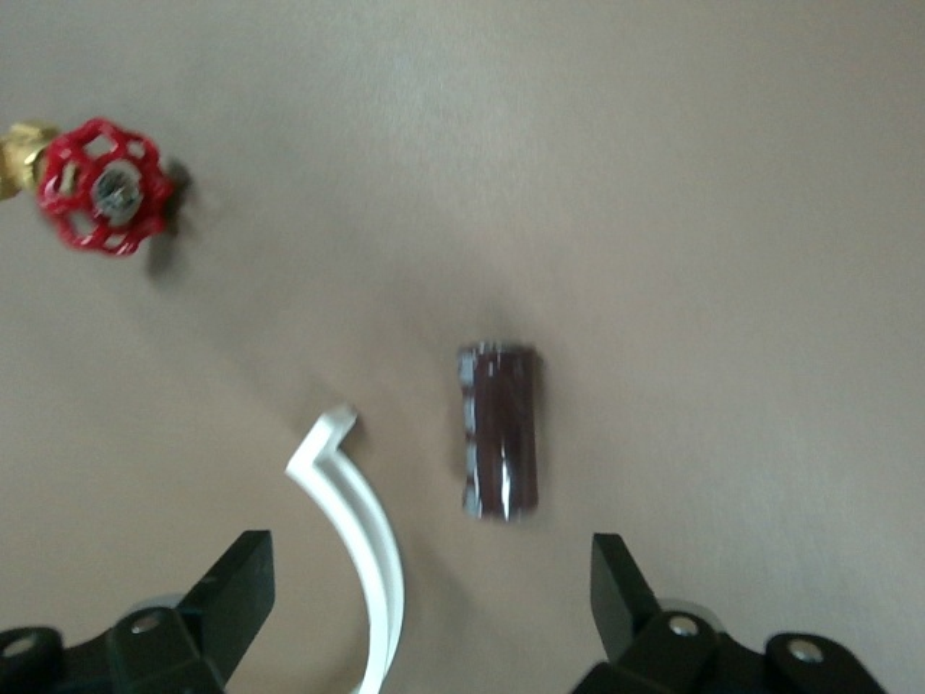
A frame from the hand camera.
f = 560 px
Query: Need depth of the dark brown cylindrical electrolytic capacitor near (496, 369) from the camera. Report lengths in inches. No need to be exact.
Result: roughly 8 in
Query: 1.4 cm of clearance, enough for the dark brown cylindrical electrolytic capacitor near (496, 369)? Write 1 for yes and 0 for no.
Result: 0
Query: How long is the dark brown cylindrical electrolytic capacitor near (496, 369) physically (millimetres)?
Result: roughly 63 mm
